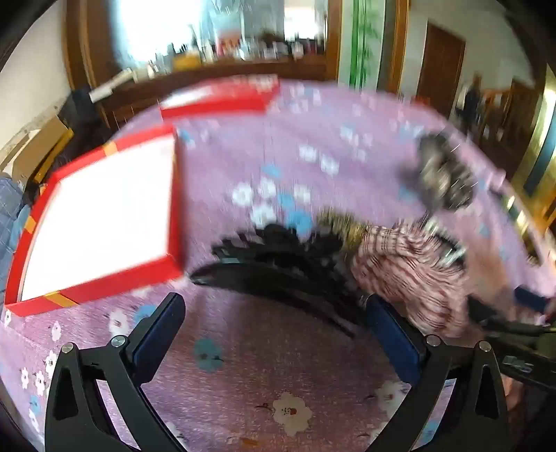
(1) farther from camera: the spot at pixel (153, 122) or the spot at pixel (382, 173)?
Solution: spot at pixel (153, 122)
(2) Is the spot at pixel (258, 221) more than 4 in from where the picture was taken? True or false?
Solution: True
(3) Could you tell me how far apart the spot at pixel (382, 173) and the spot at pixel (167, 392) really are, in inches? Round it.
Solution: 13
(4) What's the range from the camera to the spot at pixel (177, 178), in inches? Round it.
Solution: 8
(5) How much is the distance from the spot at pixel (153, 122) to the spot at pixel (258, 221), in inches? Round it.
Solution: 17
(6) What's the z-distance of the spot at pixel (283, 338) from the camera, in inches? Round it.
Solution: 5
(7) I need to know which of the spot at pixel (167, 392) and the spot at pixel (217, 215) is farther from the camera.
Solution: spot at pixel (217, 215)
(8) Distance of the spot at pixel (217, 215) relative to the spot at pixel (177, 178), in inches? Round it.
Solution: 3
